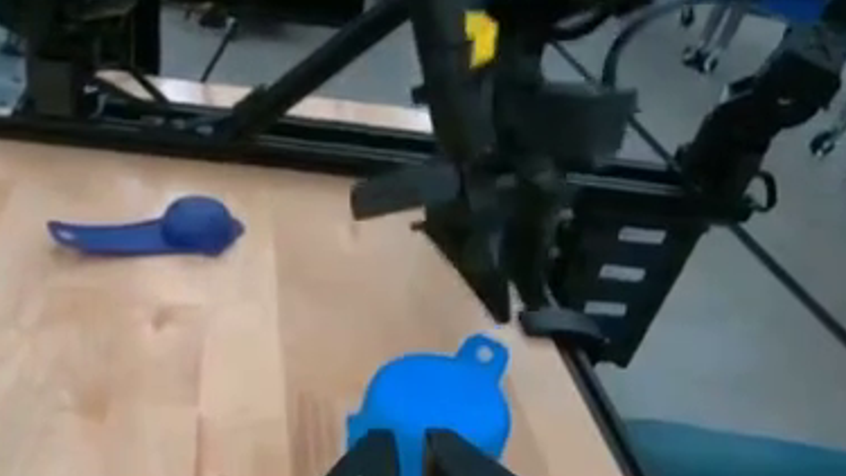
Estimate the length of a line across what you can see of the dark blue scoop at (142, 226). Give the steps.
True span: about 12.8 cm
Edges: (48, 229), (242, 224)
Span in pixels = sqrt((242 - 48)^2 + (229 - 224)^2) = 194 px
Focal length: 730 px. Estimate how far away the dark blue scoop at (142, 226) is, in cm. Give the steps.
Distance from the camera = focal length * true span / span in pixels = 730 * 12.8 / 194 = 48.2 cm
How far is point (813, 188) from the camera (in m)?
3.228
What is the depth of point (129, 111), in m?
0.612
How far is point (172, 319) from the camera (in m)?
0.439
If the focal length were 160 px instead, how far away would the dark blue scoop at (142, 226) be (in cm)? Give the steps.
Distance from the camera = focal length * true span / span in pixels = 160 * 12.8 / 194 = 10.6 cm
